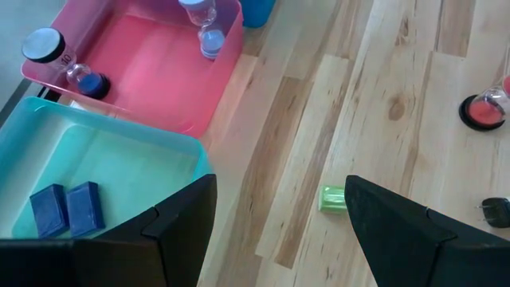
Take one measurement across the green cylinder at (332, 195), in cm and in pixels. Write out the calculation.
True span ≈ 2.9 cm
Edges: (332, 186), (332, 213)
Apparent span = 213 - 186 = 27 px
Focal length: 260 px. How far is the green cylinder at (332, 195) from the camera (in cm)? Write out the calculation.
Depth = focal length * true span / apparent span = 260 * 2.9 / 27 = 27.9 cm
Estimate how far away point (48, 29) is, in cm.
30.6
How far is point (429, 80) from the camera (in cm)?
33.4
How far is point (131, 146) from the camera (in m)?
0.355
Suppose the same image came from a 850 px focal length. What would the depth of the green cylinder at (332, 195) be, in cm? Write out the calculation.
Depth = focal length * true span / apparent span = 850 * 2.9 / 27 = 91.3 cm
